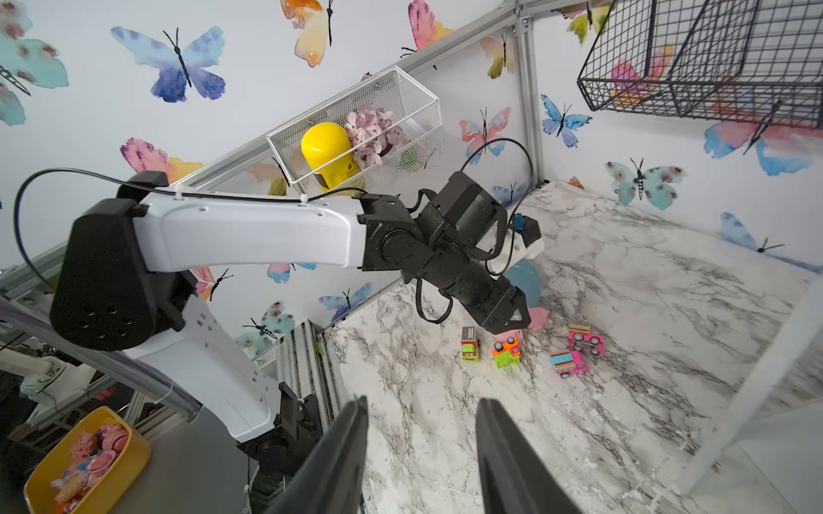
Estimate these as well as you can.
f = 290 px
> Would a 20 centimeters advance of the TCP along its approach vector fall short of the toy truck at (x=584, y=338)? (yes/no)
yes
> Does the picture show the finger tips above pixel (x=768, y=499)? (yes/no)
Yes.
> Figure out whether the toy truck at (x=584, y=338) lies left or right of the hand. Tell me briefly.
Right.
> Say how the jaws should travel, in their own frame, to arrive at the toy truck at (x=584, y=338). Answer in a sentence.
You'd move 26.2 centimeters to the right, 21.8 centimeters down and 28.5 centimeters forward.
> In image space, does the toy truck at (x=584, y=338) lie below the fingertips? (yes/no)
No.
